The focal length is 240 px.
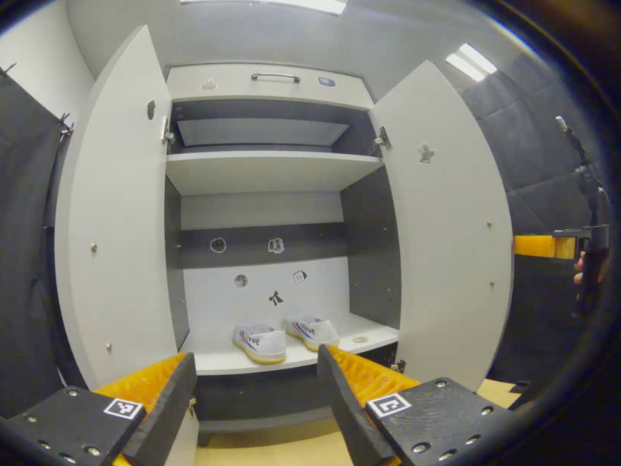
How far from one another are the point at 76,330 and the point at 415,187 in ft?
1.978

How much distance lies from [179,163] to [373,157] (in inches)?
18.90

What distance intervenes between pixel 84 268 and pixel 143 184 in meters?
0.211

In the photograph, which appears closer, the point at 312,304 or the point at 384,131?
the point at 384,131

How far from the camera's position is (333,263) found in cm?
83.4

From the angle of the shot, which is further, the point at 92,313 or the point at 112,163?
the point at 112,163

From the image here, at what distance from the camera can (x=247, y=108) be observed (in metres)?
0.539

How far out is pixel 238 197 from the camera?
2.453ft

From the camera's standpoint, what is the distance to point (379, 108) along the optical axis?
561mm

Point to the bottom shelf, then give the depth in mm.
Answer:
(225, 361), 456 mm

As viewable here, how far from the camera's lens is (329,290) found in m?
0.821

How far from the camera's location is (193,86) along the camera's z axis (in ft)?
1.464

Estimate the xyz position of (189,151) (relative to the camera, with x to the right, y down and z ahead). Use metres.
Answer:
(-0.398, -0.320, 0.697)

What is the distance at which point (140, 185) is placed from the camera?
27.4 cm

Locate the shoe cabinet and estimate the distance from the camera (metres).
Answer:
(262, 178), 0.643 metres

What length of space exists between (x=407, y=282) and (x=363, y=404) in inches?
19.55

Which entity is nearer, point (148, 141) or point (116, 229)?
point (116, 229)

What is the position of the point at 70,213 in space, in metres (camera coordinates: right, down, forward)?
(-0.175, -0.018, 0.111)

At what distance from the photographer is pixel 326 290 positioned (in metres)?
0.817
